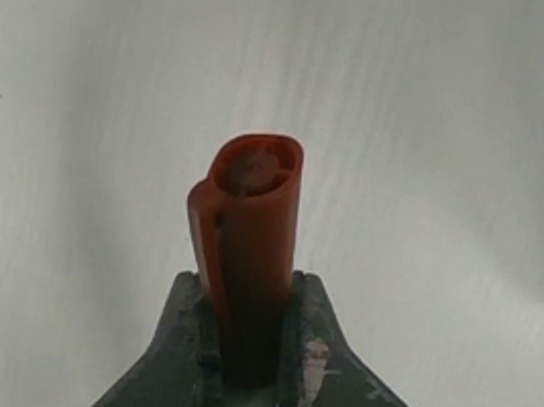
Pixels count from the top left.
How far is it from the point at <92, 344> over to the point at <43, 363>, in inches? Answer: Just about 0.5 in.
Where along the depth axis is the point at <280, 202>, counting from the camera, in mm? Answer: Estimated at 108 mm.
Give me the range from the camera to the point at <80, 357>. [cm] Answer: Its depth is about 23.5 cm.
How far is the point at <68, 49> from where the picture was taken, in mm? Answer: I'd estimate 209 mm.
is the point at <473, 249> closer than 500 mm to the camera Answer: yes
